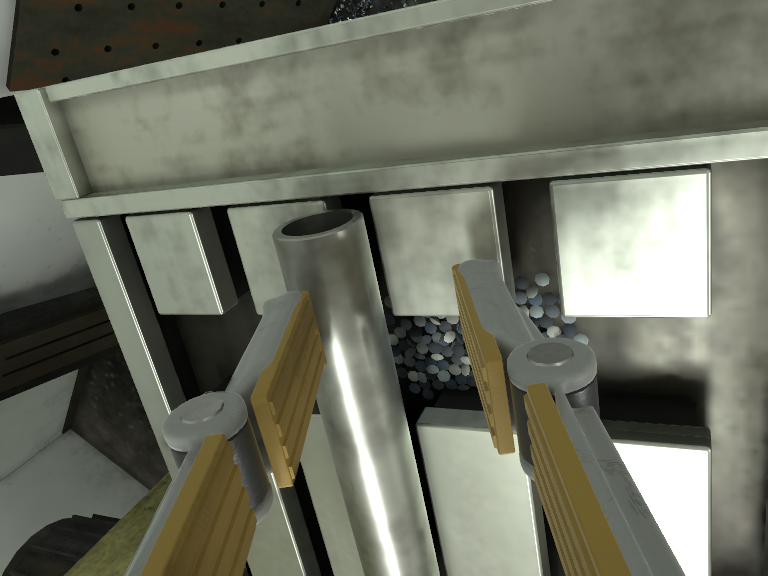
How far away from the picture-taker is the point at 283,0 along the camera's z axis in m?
1.126

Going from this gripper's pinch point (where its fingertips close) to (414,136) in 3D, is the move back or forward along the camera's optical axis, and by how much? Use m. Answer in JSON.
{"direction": "forward", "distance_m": 0.026}

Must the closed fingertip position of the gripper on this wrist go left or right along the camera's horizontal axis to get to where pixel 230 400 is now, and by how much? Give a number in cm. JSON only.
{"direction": "left", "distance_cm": 3.2}

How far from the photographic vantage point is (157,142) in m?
0.238

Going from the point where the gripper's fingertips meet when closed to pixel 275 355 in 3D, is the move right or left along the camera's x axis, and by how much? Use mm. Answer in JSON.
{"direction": "left", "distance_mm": 26}

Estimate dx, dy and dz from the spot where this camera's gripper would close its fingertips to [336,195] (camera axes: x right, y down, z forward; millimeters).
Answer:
(-16, -45, 37)

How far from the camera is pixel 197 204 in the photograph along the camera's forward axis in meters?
0.233

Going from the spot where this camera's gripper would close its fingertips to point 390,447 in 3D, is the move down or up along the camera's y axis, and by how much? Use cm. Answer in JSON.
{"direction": "down", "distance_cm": 3.9}

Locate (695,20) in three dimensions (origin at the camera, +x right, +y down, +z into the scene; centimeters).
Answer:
(7.6, -6.6, 15.7)

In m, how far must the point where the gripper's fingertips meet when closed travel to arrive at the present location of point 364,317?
0.028

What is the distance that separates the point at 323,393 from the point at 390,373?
0.023m

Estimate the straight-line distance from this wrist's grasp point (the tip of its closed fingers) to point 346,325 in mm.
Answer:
28

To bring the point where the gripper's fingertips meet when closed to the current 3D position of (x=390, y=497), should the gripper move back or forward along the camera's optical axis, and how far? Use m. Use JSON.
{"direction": "forward", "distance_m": 0.050}

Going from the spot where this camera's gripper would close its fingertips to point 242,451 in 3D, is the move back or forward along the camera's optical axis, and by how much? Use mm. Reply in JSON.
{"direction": "back", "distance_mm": 43}

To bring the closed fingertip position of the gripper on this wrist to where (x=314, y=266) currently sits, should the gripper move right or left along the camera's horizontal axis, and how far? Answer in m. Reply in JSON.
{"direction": "left", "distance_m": 0.021}

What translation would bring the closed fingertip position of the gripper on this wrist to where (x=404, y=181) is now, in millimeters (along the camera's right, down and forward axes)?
(6, -47, 25)

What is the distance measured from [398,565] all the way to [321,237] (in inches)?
5.00

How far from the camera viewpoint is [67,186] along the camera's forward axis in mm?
255

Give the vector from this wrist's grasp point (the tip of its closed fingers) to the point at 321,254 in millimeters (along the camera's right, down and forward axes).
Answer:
(-19, -25, 16)

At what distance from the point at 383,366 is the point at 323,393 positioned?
2.2cm
